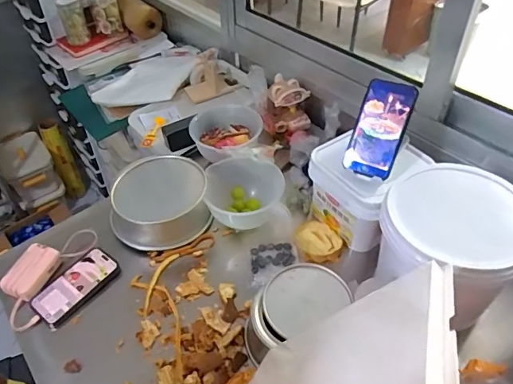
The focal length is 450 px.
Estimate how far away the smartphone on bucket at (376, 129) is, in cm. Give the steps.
Opposite edges: (395, 82), (363, 175)
Real size ≈ 16.0 cm
Size in pixels = √((395 − 363)² + (175 − 82)²) = 98 px
Distance from the camera = focal length × real size ÷ size in pixels = 450 × 16.0 ÷ 98 = 73.5 cm
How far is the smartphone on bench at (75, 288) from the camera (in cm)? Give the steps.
Opposite edges: (40, 317), (111, 256)
Real size ≈ 17.1 cm
Size in pixels = √((111 − 40)² + (317 − 256)²) = 94 px
Distance from the camera = focal length × real size ÷ size in pixels = 450 × 17.1 ÷ 94 = 81.9 cm
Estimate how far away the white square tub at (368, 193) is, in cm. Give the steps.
Opposite edges: (408, 137), (341, 236)
Real size ≈ 22.1 cm
Size in pixels = √((408 − 341)² + (236 − 137)²) = 120 px
Distance from the camera = focal length × real size ÷ size in pixels = 450 × 22.1 ÷ 120 = 82.9 cm
